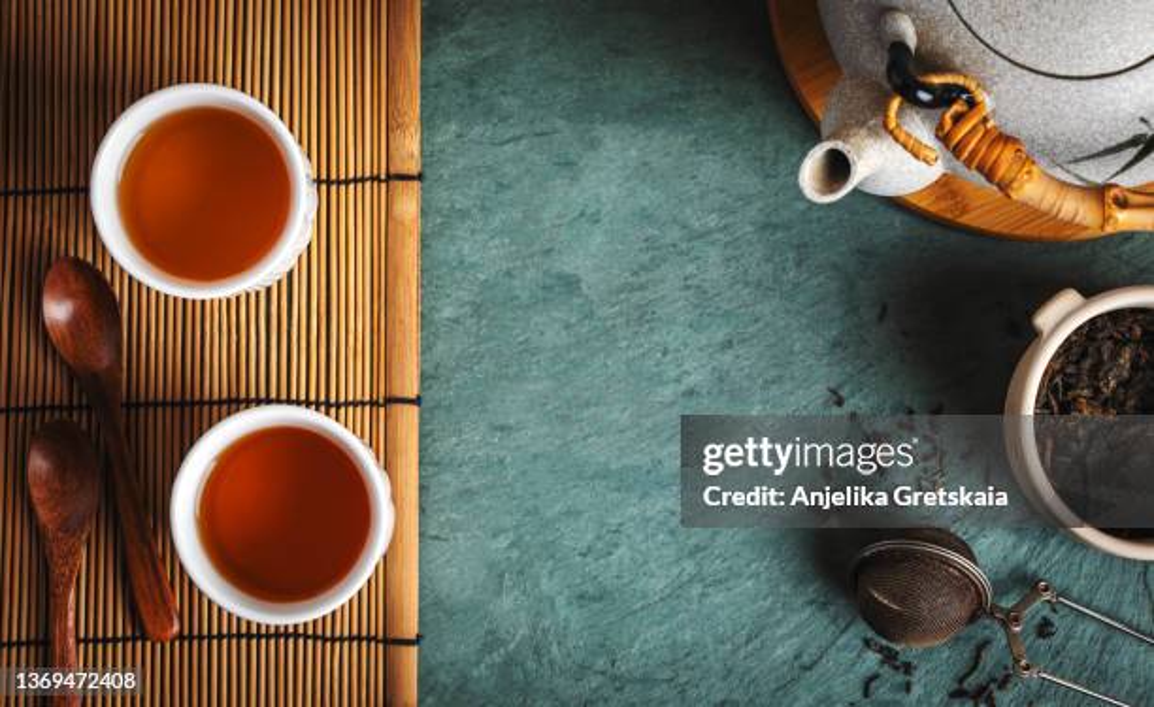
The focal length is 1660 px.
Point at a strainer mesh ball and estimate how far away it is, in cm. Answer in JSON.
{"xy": [919, 587], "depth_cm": 58.3}
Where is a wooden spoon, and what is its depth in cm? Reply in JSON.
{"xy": [102, 383], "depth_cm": 55.6}
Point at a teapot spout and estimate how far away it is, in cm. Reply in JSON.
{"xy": [860, 149], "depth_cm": 49.6}
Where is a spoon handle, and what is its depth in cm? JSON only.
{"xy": [138, 538], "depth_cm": 55.2}
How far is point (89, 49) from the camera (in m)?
0.564
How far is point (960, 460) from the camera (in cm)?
61.0
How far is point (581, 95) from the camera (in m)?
0.617
